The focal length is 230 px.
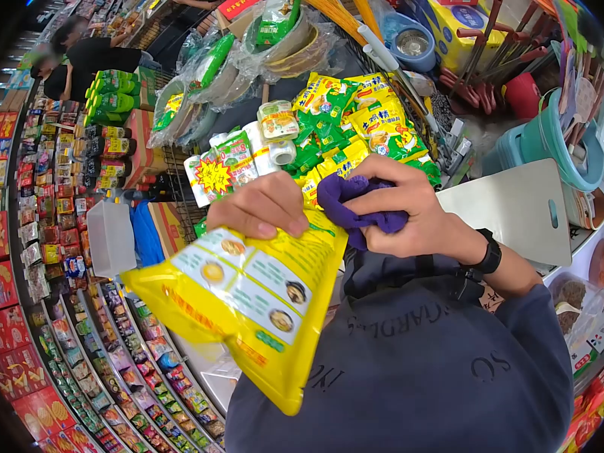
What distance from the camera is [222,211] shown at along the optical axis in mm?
164

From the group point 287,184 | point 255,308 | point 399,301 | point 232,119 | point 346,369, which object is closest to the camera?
point 255,308

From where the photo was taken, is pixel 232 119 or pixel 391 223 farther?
pixel 232 119

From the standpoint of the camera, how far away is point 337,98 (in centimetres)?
54.5

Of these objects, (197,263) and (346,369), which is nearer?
(197,263)

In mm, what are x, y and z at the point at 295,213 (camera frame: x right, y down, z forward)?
(-6, -11, 195)

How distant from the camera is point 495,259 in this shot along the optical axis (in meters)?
0.219

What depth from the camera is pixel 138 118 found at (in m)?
0.714

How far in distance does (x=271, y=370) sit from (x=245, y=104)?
2.916ft

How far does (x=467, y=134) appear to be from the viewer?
3.255ft

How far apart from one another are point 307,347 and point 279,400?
4.3 cm

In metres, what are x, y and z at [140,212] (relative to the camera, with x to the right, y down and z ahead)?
(-0.646, -0.057, 0.762)

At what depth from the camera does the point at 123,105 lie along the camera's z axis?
0.658m

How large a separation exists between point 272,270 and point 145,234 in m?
0.836

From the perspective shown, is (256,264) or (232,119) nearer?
(256,264)

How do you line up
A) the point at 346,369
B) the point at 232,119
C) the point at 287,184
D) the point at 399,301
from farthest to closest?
the point at 232,119
the point at 399,301
the point at 346,369
the point at 287,184

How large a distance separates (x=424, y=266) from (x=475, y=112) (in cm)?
112.6

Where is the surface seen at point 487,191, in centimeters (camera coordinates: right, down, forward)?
(71.8, -13.5, 67.6)

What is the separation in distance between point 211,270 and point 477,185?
94.3 centimetres

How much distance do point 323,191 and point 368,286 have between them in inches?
10.16

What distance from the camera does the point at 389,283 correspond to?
1.232 ft

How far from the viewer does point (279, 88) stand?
2.431ft

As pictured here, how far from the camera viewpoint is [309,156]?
0.678 meters
